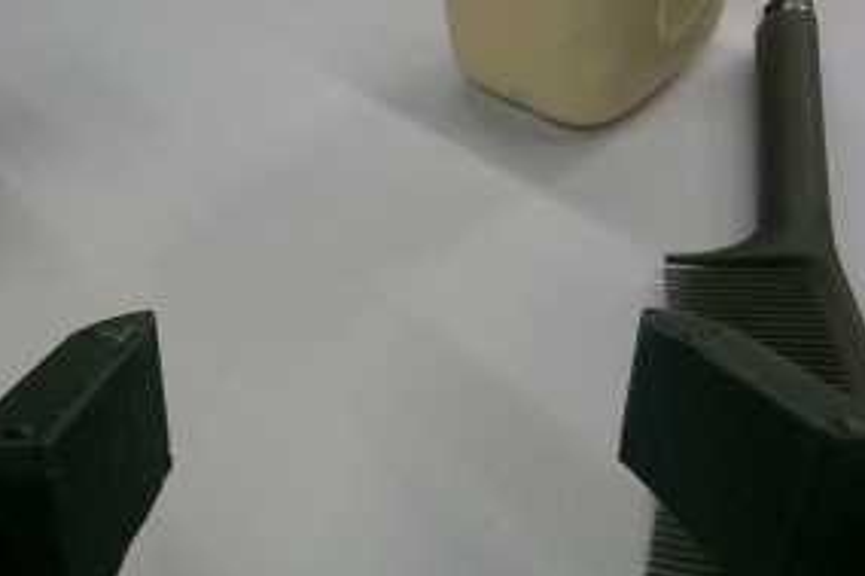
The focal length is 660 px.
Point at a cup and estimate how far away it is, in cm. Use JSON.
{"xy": [580, 53], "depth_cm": 21.7}
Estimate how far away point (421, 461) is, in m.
0.19
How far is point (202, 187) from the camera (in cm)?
28.4
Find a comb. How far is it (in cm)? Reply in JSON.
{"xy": [796, 306], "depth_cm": 18.4}
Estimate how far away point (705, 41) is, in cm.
24.6
